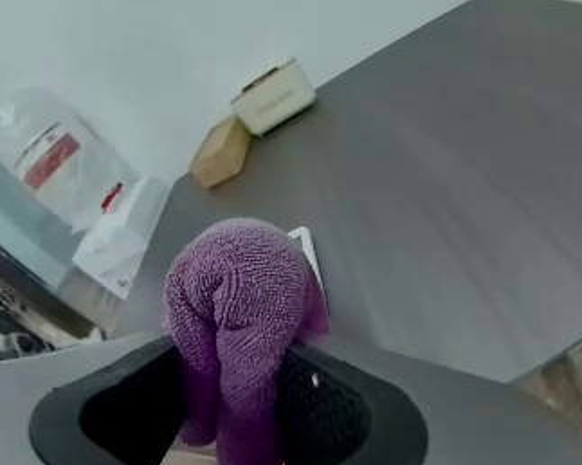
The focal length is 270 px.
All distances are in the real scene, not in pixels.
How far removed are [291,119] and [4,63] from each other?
1.035 meters

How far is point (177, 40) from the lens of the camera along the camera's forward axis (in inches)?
24.08

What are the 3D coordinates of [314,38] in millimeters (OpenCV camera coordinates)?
(92, -550, 677)

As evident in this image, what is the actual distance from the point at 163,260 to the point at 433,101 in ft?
2.059

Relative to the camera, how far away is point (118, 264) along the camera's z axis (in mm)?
728

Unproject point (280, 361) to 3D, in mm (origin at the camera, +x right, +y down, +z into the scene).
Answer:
(-2, 44, 91)

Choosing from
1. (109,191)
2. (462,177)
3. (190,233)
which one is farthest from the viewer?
(109,191)

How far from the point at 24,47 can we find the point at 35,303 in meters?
1.830

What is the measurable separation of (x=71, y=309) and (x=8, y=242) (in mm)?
2522

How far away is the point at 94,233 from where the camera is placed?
0.705 m

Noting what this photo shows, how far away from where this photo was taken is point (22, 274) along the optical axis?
139.4cm

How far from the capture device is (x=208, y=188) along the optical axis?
698mm

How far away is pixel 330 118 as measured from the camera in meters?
0.591

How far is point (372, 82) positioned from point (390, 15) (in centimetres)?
29.0

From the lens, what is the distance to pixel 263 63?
2.304 ft

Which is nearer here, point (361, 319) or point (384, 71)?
point (361, 319)

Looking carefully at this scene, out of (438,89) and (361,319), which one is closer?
(361,319)

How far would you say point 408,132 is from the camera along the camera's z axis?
0.420 m

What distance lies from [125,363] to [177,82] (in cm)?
84.3

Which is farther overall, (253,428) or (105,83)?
(105,83)

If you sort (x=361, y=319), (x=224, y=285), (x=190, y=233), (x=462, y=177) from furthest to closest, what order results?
(x=190, y=233)
(x=462, y=177)
(x=361, y=319)
(x=224, y=285)

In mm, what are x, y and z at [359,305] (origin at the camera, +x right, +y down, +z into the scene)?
(72, 76, 288)

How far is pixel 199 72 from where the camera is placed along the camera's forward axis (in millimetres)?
685
